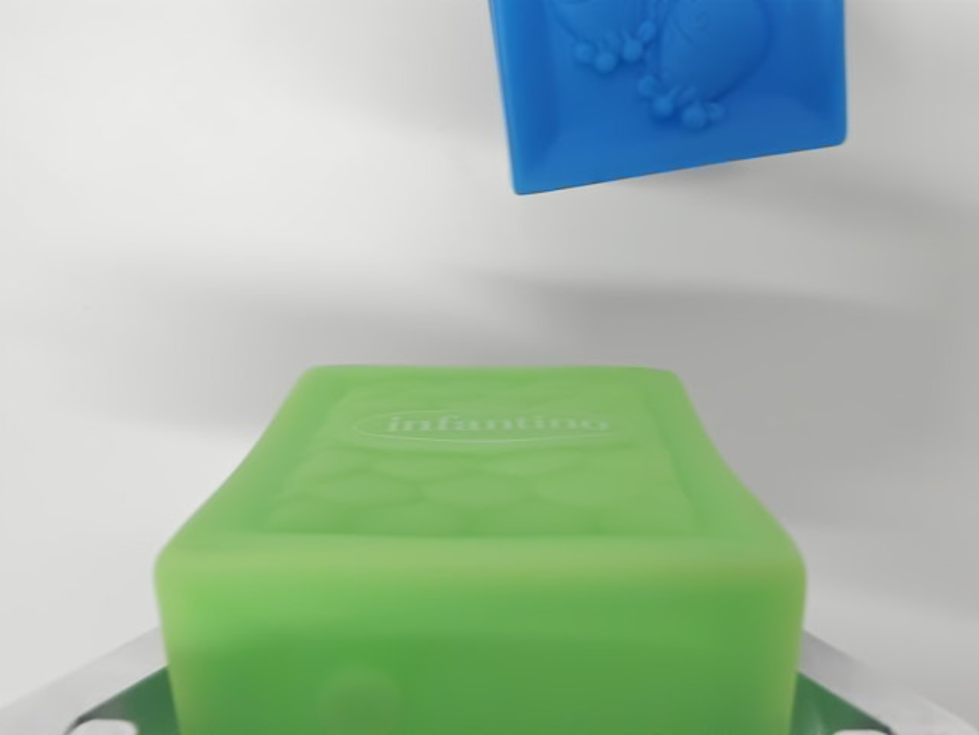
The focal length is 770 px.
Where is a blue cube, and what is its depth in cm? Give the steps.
Position in the image: (623, 88)
Edges: (504, 96), (845, 96)
Apparent size = 845 − 504 = 341 px
Actual size ≈ 5.3 cm
Distance = focal length × actual size / apparent size = 770 × 5.3 / 341 = 12.0 cm
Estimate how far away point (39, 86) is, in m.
0.169
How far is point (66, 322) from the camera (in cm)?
18.4
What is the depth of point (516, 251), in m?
0.179
